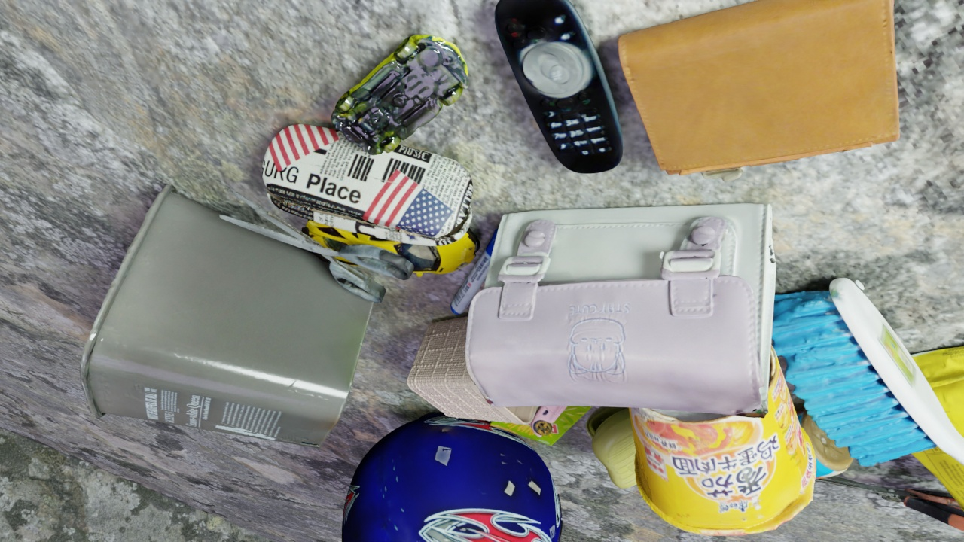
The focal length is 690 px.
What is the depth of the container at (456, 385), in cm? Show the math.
Edges: (437, 320), (517, 423)
Physical span parallel to the image plane: about 13.4 cm
Span in pixels = sqrt((517 - 437)^2 + (423 - 320)^2) = 130 px
Distance from the camera = focal length * physical span / span in pixels = 690 * 13.4 / 130 = 71.1 cm
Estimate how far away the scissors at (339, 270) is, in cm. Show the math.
Edges: (229, 216), (390, 276)
Physical span parallel to the image plane: about 14.5 cm
Span in pixels = sqrt((390 - 229)^2 + (276 - 216)^2) = 172 px
Distance from the camera = focal length * physical span / span in pixels = 690 * 14.5 / 172 = 58.2 cm
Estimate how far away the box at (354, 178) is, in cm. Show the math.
Edges: (262, 163), (470, 212)
Physical span parallel to the image plane: about 15.9 cm
Span in pixels = sqrt((470 - 262)^2 + (212 - 163)^2) = 214 px
Distance from the camera = focal length * physical span / span in pixels = 690 * 15.9 / 214 = 51.3 cm
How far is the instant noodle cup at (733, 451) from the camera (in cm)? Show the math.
Edges: (639, 492), (803, 430)
Physical span parallel to the image plane: about 13.3 cm
Span in pixels = sqrt((803 - 639)^2 + (492 - 430)^2) = 175 px
Distance from the camera = focal length * physical span / span in pixels = 690 * 13.3 / 175 = 52.4 cm
